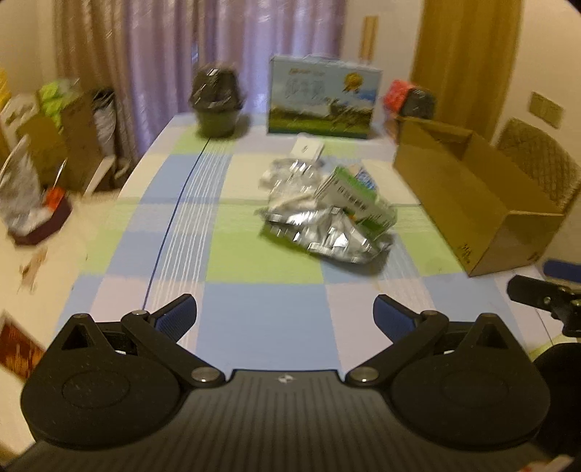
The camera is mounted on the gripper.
Please identify which of point (154, 348) and point (256, 32) is nearest the camera. -> Point (154, 348)
Checking: how far is point (246, 20) from my camera right now, in cm? -> Approx. 112.1 centimetres
Let me check the distance from point (256, 32) to point (318, 38). Use cm. -> Approx. 33.8 centimetres
Using depth, how far is point (154, 348) from point (82, 103), in cm? -> Approx. 149.8 centimetres
